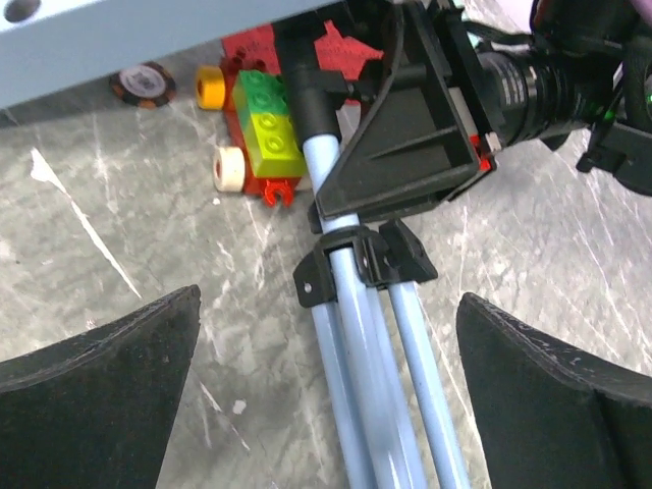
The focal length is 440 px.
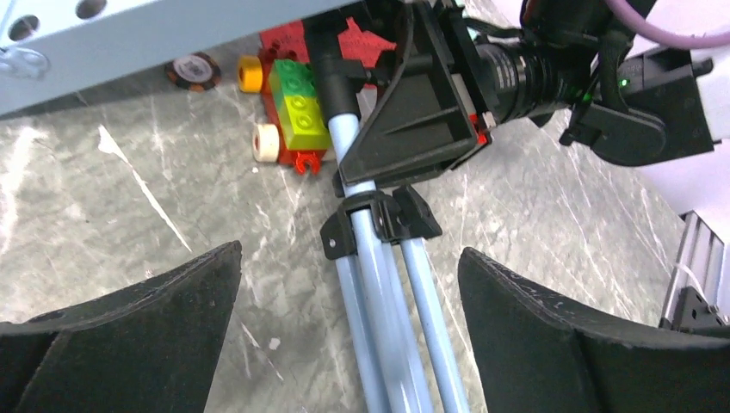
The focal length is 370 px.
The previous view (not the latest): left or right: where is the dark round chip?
Left
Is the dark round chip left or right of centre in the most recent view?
Left
